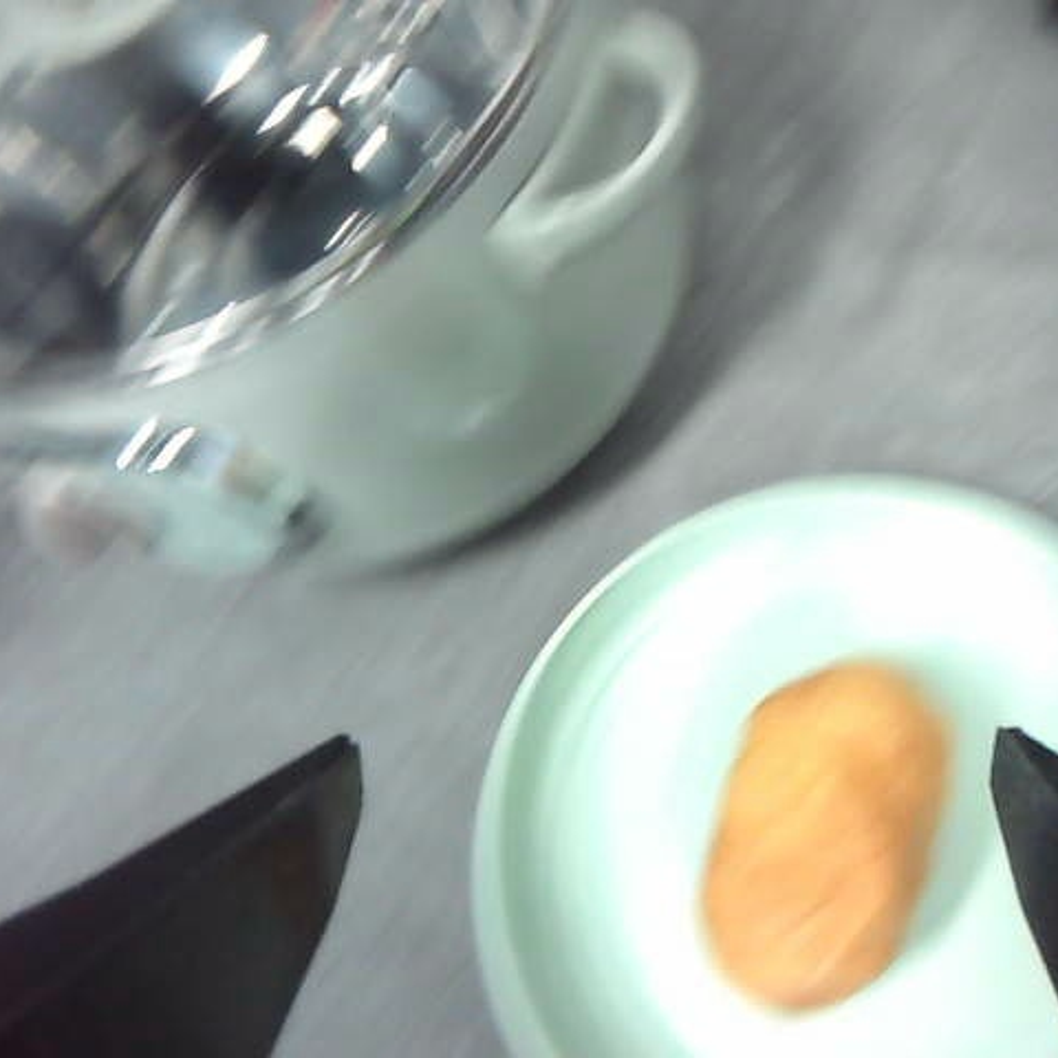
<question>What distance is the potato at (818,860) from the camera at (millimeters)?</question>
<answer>The potato at (818,860) sits about 230 millimeters away.</answer>
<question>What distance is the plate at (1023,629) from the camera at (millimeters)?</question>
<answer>The plate at (1023,629) sits about 288 millimeters away.</answer>
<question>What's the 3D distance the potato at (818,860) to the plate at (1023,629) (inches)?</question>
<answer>Around 4.0 inches, point to point.</answer>
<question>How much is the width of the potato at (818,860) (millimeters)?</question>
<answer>Approximately 51 millimeters.</answer>
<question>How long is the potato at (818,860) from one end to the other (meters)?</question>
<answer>Roughly 0.082 meters at its longest.</answer>
